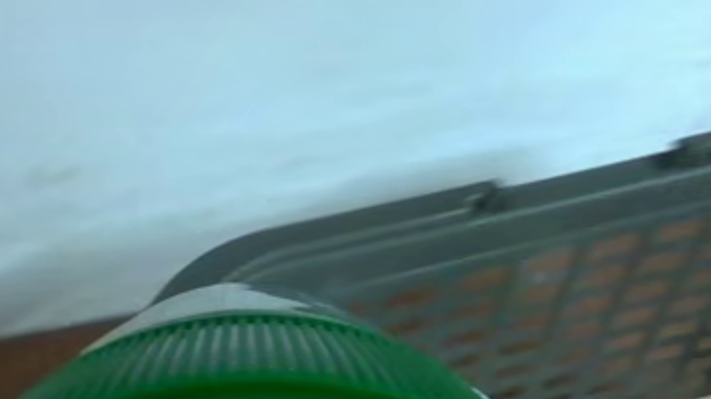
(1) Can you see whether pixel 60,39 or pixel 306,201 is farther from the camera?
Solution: pixel 306,201
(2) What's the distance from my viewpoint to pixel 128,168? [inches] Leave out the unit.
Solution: 18.8
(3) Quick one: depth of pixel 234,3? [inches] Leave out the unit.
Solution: 16.4
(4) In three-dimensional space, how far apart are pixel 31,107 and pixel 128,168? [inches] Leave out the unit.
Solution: 3.2
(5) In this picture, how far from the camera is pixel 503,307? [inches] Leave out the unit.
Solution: 13.5
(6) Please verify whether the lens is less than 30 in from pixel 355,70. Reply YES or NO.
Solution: YES
